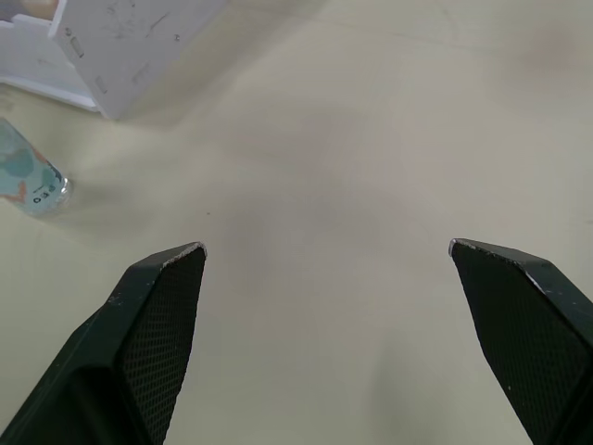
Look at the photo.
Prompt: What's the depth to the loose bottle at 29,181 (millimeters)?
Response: Approximately 194 mm.

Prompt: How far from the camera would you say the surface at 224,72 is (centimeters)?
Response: It's roughly 26.6 cm from the lens.

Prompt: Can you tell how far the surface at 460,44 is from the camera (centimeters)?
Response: Roughly 25.9 cm from the viewpoint.

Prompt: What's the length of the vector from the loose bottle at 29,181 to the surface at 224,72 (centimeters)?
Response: About 14.5 cm apart.

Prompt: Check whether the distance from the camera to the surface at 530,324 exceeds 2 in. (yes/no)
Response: Yes.

